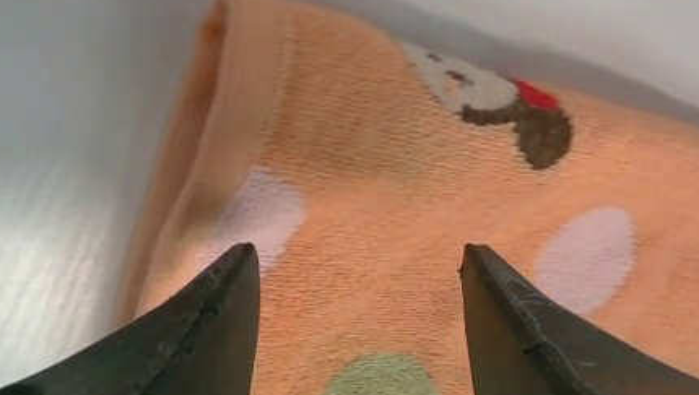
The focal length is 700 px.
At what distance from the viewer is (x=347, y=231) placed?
17.7 cm

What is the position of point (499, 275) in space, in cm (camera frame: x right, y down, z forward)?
(2.6, 1.3, 12.0)

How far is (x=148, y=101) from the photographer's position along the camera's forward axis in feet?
0.518

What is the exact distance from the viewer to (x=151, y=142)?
0.162 m

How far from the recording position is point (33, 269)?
0.160 metres

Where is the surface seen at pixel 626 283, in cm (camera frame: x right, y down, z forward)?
(10.0, 3.1, 24.9)

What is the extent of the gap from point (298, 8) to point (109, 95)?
0.149 ft

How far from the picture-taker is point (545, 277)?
0.744 feet

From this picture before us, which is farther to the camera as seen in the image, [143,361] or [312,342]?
[312,342]

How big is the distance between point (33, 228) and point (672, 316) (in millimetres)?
230

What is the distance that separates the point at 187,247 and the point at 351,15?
0.226 feet

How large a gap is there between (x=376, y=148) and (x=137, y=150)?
5.5 cm

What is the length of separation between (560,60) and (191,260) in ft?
0.407

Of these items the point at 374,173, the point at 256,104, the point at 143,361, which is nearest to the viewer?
the point at 143,361

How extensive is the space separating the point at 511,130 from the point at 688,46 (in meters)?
0.096

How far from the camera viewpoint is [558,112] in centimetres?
18.9

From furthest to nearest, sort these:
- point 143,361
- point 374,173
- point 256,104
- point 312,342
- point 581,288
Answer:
point 581,288, point 312,342, point 374,173, point 256,104, point 143,361

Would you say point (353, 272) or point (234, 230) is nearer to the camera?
point (234, 230)

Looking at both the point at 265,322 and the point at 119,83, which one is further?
the point at 265,322

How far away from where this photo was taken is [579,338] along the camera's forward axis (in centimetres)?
9.3

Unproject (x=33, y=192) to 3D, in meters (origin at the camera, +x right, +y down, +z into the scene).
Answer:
(-0.069, -0.001, 0.154)

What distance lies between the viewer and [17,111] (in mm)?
146

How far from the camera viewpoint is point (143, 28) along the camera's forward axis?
15.1 centimetres
